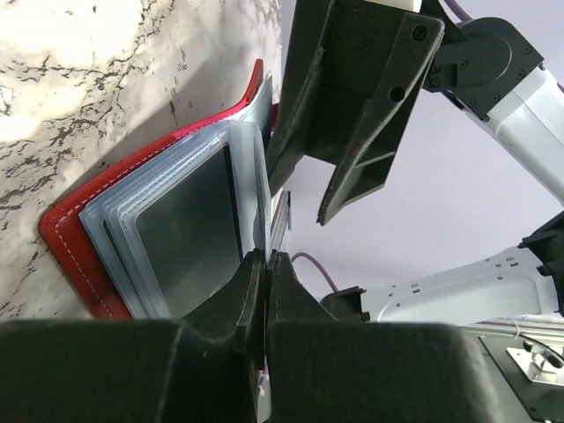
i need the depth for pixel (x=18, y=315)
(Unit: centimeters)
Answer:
9.4 centimeters or so.
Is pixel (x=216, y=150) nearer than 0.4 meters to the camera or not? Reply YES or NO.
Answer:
YES
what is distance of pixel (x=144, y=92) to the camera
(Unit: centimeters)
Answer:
Roughly 15.0 centimeters.
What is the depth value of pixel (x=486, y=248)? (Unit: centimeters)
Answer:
Roughly 68.3 centimeters.
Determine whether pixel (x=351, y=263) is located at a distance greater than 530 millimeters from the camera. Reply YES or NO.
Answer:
YES
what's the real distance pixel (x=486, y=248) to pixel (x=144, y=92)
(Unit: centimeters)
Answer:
roughly 71.5 centimeters
